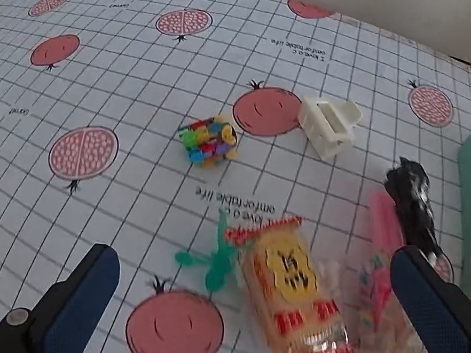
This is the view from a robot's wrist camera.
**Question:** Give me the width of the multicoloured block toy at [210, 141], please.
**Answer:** 4.3 cm

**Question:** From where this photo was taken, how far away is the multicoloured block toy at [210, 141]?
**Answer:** 25.7 cm

